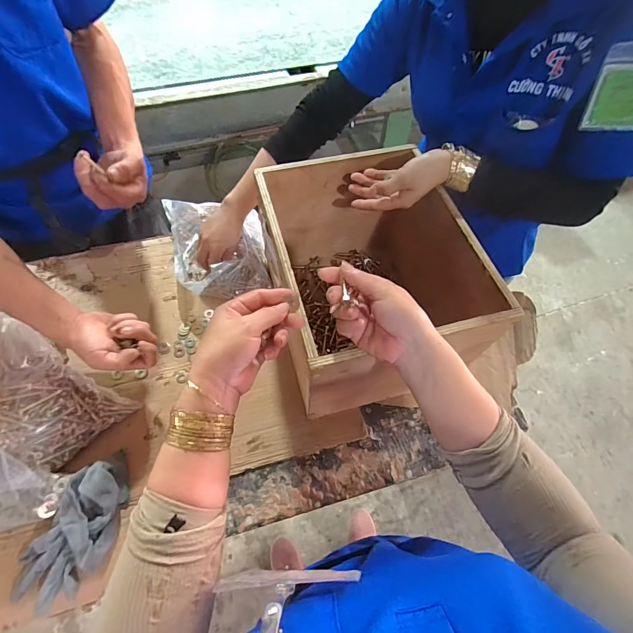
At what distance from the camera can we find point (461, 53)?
18.95 inches

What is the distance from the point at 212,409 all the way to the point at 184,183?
7.504ft

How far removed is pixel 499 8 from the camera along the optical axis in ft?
1.448

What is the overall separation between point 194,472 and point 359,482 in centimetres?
33.3

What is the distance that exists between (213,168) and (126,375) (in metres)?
1.609

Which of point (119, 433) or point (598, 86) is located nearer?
point (598, 86)

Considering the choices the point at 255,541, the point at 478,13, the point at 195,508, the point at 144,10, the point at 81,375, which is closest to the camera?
the point at 195,508

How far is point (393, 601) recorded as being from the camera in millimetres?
215

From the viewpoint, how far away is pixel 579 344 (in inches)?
63.08

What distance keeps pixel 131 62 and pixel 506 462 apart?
1772 millimetres

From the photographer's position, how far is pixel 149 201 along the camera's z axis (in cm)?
81.1

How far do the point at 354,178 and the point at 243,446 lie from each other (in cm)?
45.2

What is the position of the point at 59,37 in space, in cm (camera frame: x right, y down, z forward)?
(-38.5, -41.8, 52.1)

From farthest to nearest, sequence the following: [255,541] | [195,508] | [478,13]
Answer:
[255,541], [478,13], [195,508]

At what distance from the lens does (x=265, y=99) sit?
52.83 inches

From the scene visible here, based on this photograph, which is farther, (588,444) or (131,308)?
(588,444)

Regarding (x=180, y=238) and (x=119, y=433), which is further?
(x=180, y=238)

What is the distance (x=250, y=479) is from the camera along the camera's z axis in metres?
0.532

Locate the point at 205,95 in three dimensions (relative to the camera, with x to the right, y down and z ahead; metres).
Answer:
(-0.406, -0.809, 1.275)

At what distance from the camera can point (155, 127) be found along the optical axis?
53.47 inches

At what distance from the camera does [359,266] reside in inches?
27.87

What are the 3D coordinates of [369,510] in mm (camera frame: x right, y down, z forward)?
(188, 686, 1231)

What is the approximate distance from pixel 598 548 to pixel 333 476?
0.335 m
